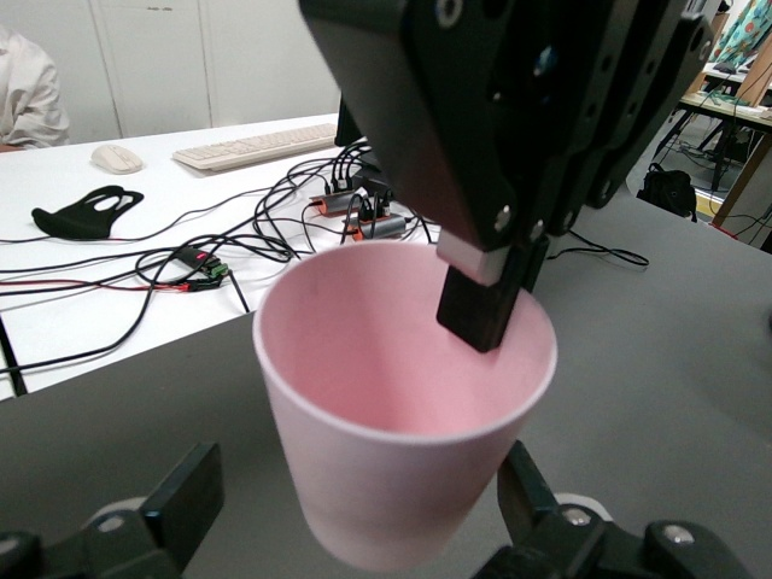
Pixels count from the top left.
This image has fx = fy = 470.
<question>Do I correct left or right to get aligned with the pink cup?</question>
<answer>right</answer>
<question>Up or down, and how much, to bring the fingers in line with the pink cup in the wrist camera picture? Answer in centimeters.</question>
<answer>0.6 cm up</answer>
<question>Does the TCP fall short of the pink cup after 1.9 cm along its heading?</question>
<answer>yes</answer>
